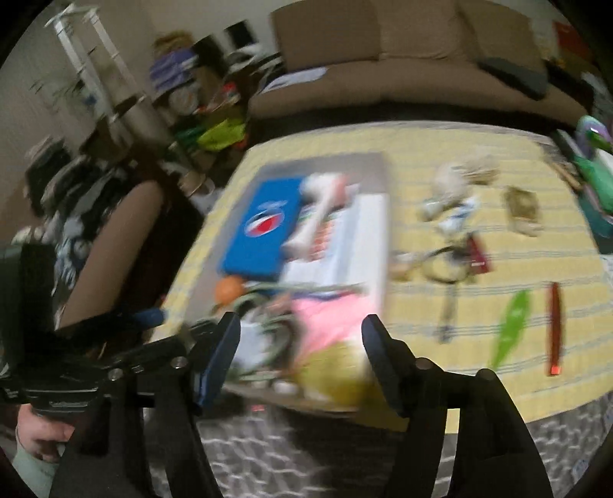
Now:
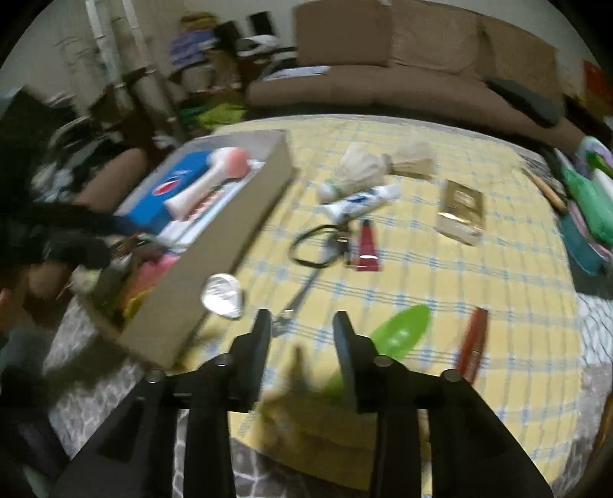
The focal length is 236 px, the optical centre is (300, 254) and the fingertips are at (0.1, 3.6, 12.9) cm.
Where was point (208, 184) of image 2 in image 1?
[322, 216]
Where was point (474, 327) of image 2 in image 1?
[553, 295]
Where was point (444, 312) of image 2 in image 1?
[535, 290]
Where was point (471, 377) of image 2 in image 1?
[558, 328]
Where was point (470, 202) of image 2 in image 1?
[528, 204]
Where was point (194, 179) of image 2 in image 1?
[298, 211]
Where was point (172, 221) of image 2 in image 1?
[289, 263]
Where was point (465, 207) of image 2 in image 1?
[527, 208]
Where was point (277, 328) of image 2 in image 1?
[446, 335]
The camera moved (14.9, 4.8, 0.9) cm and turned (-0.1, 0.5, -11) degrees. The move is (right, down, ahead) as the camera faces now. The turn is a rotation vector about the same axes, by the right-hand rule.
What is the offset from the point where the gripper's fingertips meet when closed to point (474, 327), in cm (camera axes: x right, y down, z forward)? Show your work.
Match in image 1: (553, 295)
Lens distortion: too large to triangulate
Estimated depth ≈ 14.4 cm
Right of the camera ≈ 13.9 cm
Down from the camera ≈ 5.8 cm
Offset = (right, down, depth) - fingertips = (13.9, 5.8, 14.4) - (0.1, 3.6, 12.9) = (13.8, 2.2, 1.5) cm
If I closed now, would that point be between the fingertips? no
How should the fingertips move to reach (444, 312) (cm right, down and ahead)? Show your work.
Match in image 1: (535, 290)
Lens distortion: too large to triangulate
Estimated depth ≈ 17.0 cm
Right of the camera ≈ 12.3 cm
Down from the camera ≈ 5.0 cm
Offset = (right, down, depth) - fingertips = (12.3, 5.0, 17.0) - (0.1, 3.6, 12.9) = (12.2, 1.4, 4.1) cm
If I closed now, would that point be between the fingertips? no
